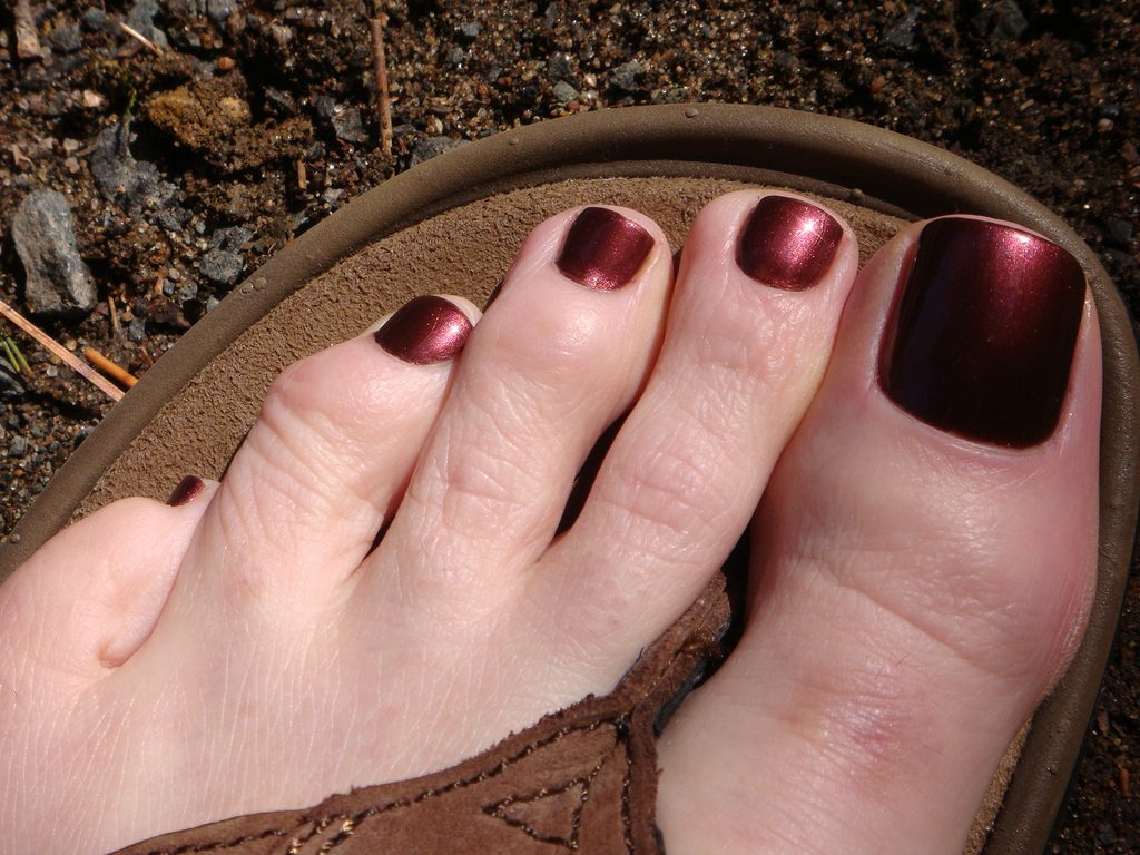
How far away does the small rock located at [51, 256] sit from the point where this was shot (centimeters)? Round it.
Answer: I'd estimate 11 cm.
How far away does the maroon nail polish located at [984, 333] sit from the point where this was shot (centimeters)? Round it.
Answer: I'd estimate 8 cm.
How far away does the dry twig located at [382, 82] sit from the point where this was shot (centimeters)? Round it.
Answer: I'd estimate 11 cm.
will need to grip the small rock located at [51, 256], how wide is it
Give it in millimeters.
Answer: I'd estimate 5 mm.
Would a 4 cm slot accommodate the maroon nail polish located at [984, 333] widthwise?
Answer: Yes.
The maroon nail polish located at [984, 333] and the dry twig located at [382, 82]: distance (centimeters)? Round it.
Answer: Close to 6 cm.
